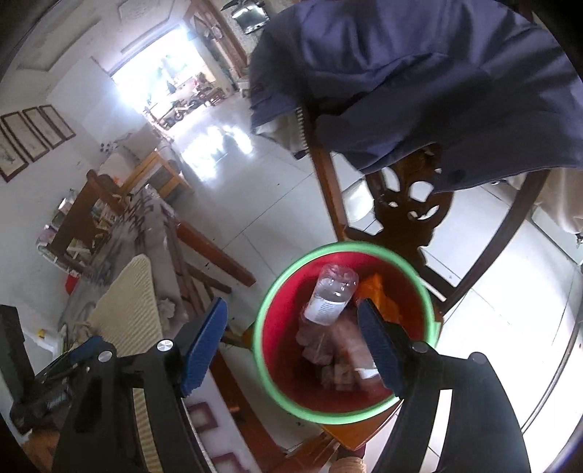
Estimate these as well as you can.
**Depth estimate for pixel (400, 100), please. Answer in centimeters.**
Somewhere near 17.1 cm.

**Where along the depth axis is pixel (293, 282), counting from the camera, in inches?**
13.6 in.

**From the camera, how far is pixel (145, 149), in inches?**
Somewhere near 100.1 in.

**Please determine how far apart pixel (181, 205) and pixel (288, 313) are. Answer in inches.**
Around 79.7 in, point to point.

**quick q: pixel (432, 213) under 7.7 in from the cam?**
No.

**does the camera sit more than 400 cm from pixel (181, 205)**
No.

